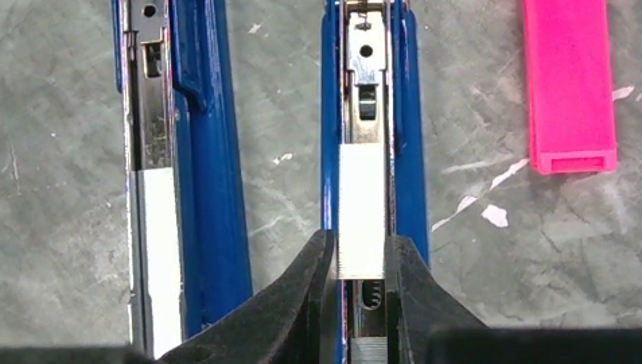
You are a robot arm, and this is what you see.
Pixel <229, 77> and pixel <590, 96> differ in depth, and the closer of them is pixel <590, 96>.
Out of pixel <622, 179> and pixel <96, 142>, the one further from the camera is pixel <96, 142>.
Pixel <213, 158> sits 8 in from the camera.
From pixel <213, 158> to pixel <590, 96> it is 5 in.
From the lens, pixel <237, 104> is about 8 in away.
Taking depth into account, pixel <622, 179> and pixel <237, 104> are 5 in apart.
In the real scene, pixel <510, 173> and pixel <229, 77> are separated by 4 in, point to point.
